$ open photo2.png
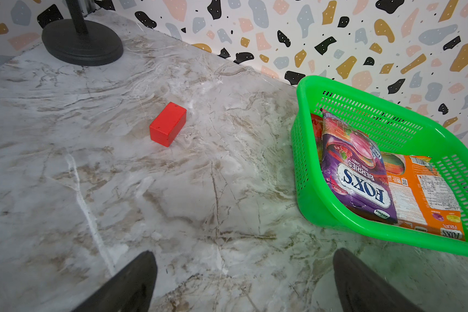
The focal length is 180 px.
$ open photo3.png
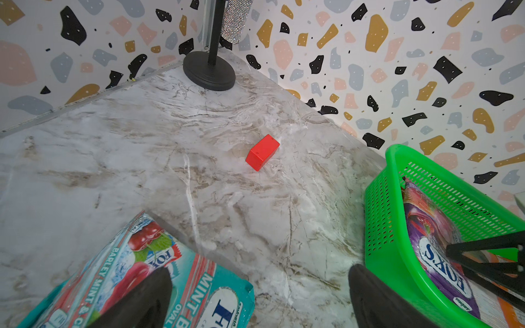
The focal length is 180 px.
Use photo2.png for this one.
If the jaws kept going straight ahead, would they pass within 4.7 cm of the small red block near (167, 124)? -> no
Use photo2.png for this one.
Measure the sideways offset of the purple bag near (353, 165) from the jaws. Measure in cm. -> 15.4 to the right
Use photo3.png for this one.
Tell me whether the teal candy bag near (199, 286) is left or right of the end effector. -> left
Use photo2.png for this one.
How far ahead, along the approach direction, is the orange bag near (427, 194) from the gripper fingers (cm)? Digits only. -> 18.1
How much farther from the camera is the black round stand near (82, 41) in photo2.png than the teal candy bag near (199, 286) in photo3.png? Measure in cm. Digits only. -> 13.3
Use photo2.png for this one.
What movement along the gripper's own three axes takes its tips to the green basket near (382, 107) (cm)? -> 26.5 to the right, 0.6 up, 29.1 forward
